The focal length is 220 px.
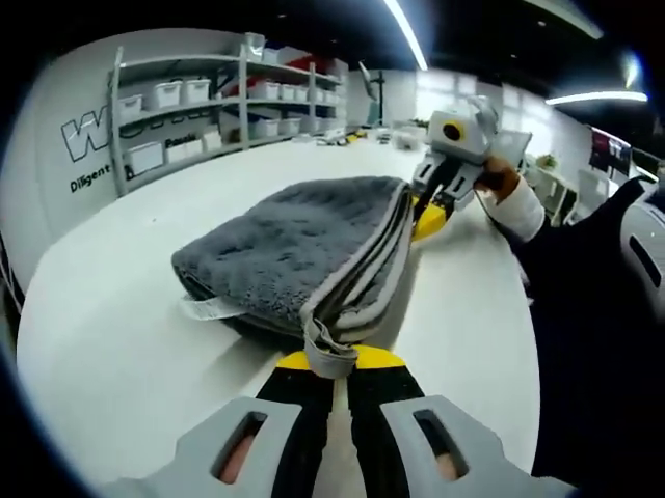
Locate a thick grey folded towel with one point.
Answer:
(301, 244)

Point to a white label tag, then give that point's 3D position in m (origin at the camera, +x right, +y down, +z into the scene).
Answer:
(203, 308), at (-0.088, 0.040, 0.123)

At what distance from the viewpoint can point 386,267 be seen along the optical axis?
0.16 meters

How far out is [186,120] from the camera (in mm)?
1873

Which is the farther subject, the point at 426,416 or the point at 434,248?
the point at 434,248

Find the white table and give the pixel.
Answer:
[114, 353]

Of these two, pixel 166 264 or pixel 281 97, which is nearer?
pixel 166 264

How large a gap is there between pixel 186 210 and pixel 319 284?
1.295 ft

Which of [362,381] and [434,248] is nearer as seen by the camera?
[362,381]

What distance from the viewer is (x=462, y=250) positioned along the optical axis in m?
0.25

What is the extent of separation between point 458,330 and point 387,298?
75 mm

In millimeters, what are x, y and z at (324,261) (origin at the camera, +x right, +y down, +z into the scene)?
(-8, 9, 142)

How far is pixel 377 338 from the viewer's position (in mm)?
149

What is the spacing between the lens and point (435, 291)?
0.19 metres

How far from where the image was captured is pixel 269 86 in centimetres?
225.5

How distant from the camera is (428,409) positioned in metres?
0.05

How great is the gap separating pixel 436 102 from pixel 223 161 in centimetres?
558.6

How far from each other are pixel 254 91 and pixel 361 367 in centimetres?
330.4

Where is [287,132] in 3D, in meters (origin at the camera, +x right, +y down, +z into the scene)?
(-0.772, -1.822, 3.057)

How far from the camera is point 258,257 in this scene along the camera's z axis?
141 millimetres
